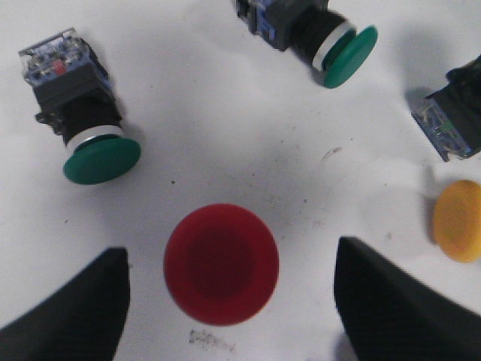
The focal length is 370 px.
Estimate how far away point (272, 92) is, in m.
0.226
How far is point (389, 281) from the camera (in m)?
0.083
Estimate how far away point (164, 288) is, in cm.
18.5
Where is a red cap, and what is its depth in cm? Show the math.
Location: (222, 263)
Opposite edges: (221, 204), (221, 325)
Span in pixels = 325 − 204 = 121 px
Actual span ≈ 4.1 cm
Distance from the camera = focal length × actual span / span in pixels = 370 × 4.1 / 121 = 12.5 cm
